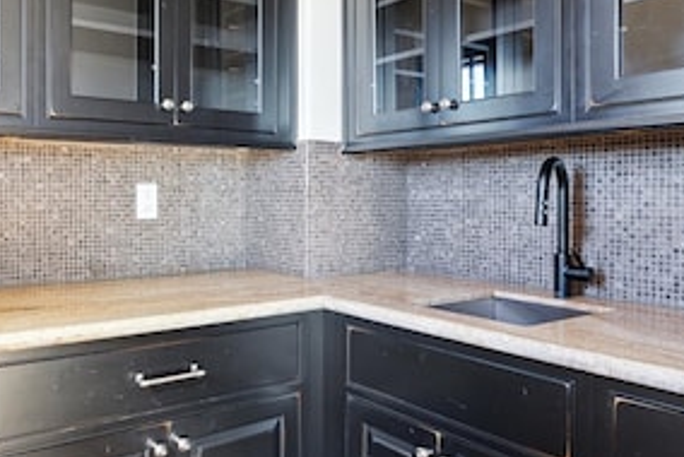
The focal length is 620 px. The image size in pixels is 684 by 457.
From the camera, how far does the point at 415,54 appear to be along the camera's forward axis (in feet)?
6.50

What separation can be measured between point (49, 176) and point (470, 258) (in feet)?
4.77

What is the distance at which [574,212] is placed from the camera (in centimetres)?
202

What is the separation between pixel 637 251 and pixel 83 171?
1.66 metres

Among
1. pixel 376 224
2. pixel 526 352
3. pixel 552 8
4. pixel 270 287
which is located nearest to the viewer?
pixel 526 352

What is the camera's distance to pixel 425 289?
201cm

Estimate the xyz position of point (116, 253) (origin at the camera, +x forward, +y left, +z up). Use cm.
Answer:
(202, 78, -9)

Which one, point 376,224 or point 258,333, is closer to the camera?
point 258,333

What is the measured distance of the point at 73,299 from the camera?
5.30 feet

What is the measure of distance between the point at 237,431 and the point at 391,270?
95cm

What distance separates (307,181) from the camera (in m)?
2.13

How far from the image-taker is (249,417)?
65.7 inches

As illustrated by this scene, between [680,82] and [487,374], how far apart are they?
0.74m

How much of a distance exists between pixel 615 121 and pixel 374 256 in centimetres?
98

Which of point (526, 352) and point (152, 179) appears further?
point (152, 179)

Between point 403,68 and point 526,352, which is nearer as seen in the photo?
point 526,352

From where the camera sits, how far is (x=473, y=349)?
1.48 m

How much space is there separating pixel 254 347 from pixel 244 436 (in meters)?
0.23

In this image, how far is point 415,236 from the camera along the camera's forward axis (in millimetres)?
2419

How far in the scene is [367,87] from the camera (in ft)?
6.95

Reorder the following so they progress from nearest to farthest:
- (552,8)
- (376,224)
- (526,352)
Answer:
1. (526,352)
2. (552,8)
3. (376,224)

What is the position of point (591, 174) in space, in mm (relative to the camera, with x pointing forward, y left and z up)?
(1983, -696, 166)

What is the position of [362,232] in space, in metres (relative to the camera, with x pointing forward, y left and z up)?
(2.28, -0.05, -0.01)
